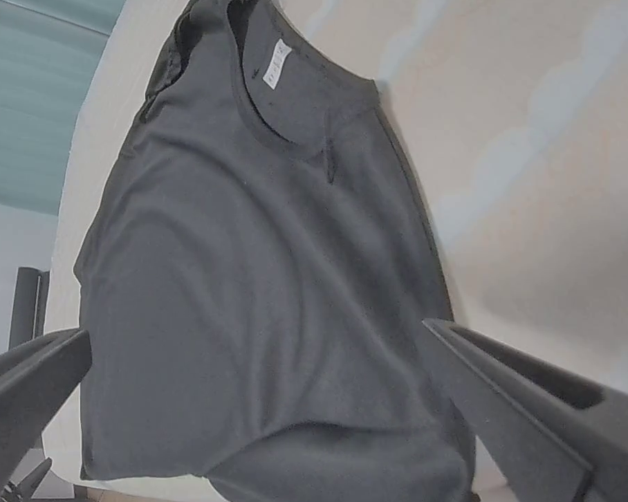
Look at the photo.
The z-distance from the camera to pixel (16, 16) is one hundred four centimetres.
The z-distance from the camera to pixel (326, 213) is eighteen centimetres.
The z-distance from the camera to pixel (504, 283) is twelve centimetres.
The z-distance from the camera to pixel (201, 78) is thirty centimetres.
